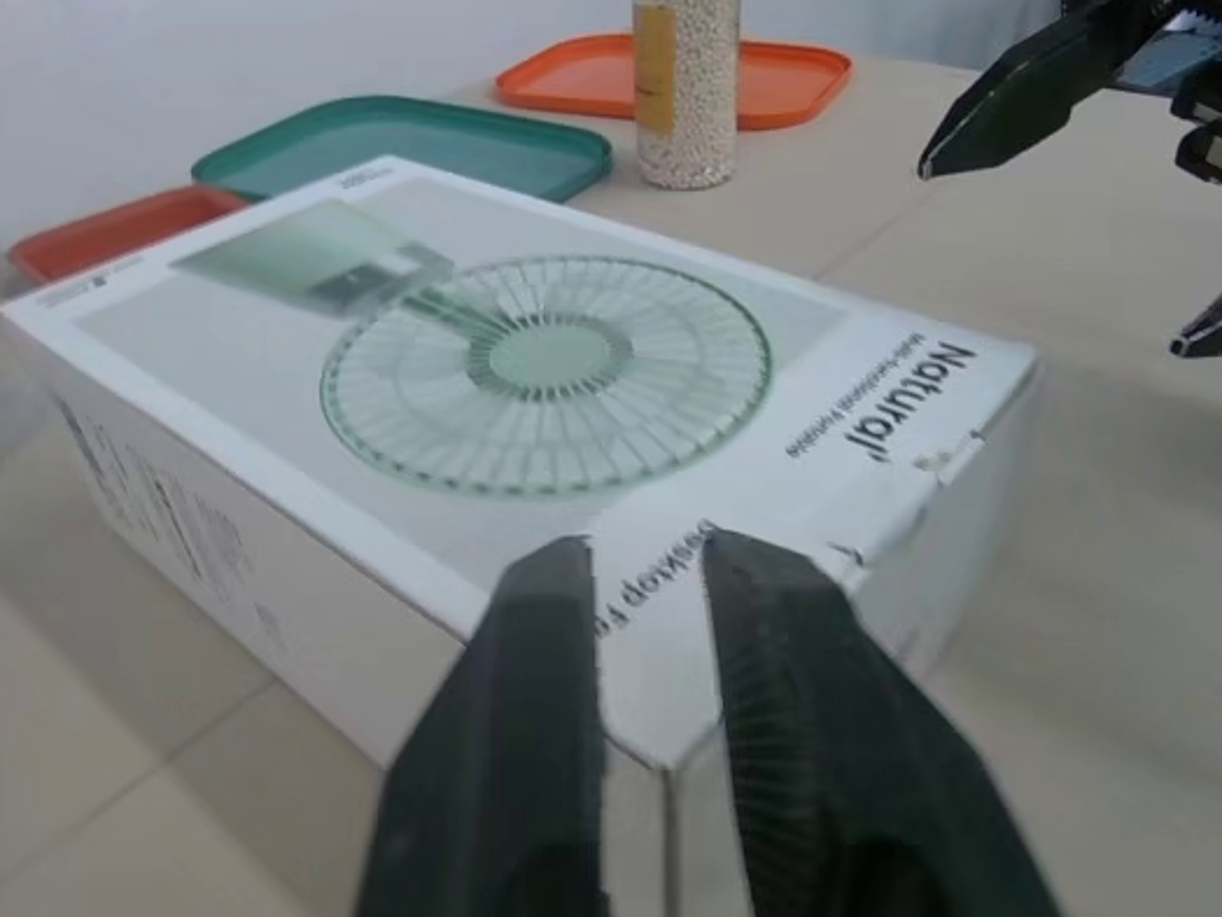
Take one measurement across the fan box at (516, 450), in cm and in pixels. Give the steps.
Real size ≈ 16.5 cm
Opposite edges: (306, 695), (691, 248)
Size in the image = √((691 − 306)² + (695 − 248)²) = 590 px
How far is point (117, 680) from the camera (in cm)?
27.4
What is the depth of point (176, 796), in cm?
24.5
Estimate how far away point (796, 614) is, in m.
0.077
